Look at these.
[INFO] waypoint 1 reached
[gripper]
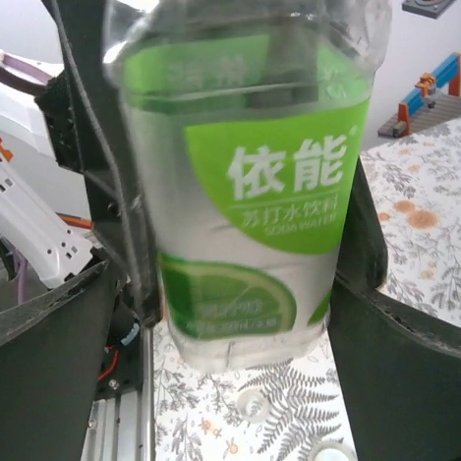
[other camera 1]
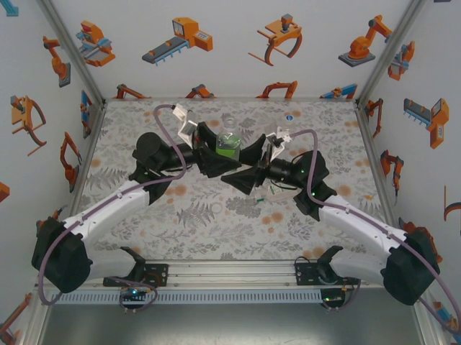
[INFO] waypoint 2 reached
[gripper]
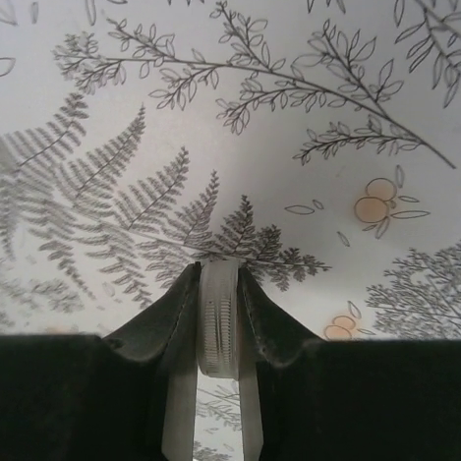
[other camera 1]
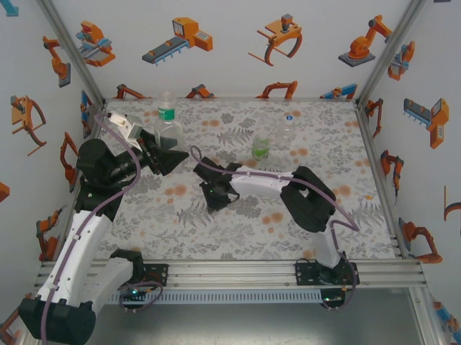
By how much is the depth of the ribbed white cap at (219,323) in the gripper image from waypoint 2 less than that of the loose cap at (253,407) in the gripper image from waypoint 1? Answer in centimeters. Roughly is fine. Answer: 30 centimetres
